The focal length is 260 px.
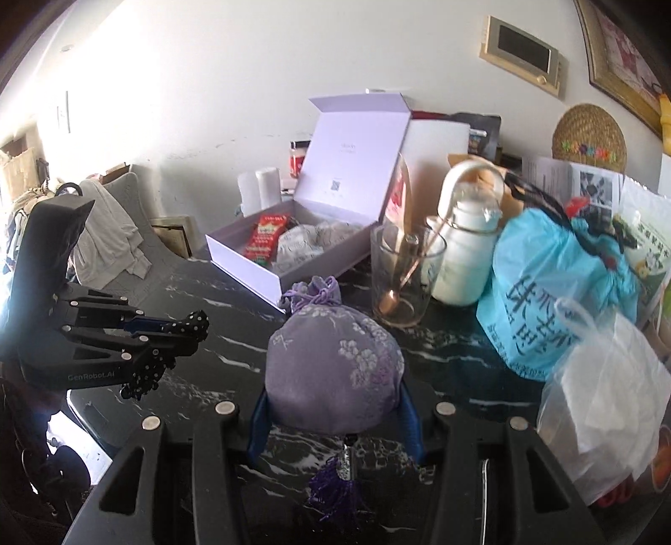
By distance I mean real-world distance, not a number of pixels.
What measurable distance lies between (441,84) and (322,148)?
1.197 feet

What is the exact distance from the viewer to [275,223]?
469mm

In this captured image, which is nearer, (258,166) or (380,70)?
(380,70)

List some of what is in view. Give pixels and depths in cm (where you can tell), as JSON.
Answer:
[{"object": "spoon", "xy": [389, 302], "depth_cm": 29.9}, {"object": "dotted cloth", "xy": [192, 325], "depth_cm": 18.6}, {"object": "white plastic bag", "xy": [601, 398]}, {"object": "white jar", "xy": [462, 251], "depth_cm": 28.8}, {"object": "lilac flowered pouch", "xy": [330, 369], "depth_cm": 8.5}, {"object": "blue bag", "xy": [554, 284], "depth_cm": 18.0}]

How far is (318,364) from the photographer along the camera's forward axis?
0.284ft

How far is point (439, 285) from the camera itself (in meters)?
0.330

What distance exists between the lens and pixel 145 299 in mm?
373

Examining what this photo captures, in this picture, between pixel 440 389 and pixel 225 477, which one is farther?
pixel 440 389

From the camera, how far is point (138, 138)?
79.5 cm

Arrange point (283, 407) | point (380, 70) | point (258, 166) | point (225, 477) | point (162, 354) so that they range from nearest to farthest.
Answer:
point (225, 477)
point (283, 407)
point (162, 354)
point (380, 70)
point (258, 166)

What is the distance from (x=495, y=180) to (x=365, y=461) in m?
0.352

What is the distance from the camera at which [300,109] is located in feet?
2.065

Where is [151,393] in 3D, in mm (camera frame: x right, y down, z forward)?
(-221, 141, 226)

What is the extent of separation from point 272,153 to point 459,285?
666 millimetres

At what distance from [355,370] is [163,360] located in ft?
0.546

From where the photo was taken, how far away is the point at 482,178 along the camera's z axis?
0.294 meters

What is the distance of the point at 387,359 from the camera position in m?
0.093

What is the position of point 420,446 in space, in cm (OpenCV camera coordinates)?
(2.6, 5.2, 6.3)
